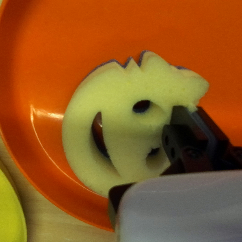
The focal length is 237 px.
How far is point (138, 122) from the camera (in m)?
0.159
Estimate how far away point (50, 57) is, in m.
0.180
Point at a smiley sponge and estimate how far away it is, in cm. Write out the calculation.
Location: (126, 134)
Edge pixels: (91, 189), (158, 55)
Span in the image = sqrt((158 - 91)^2 + (189 - 55)^2) = 150 px
Real span: about 10.7 cm
Depth = focal length * real span / span in the image = 237 * 10.7 / 150 = 16.9 cm
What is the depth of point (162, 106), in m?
0.152
